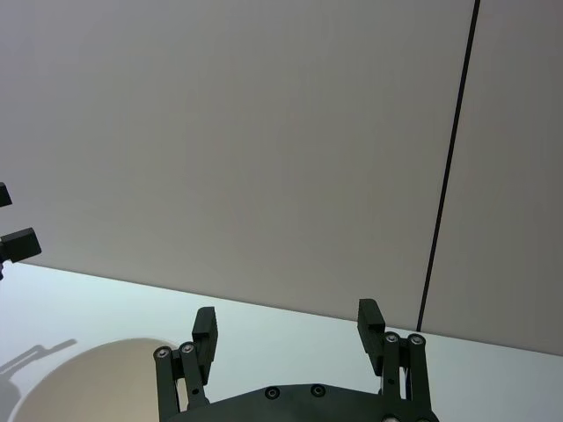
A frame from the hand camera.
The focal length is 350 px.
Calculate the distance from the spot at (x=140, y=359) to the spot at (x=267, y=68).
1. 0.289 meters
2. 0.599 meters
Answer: 1
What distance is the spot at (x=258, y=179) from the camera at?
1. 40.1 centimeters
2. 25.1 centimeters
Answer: 1
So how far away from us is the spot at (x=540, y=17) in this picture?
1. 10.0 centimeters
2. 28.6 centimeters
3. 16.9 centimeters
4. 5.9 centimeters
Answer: 2
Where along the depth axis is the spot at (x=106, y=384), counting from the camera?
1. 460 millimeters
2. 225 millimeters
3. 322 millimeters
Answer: 2
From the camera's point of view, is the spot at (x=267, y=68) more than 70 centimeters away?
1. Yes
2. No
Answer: 2
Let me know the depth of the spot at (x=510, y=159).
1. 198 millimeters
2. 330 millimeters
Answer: 2
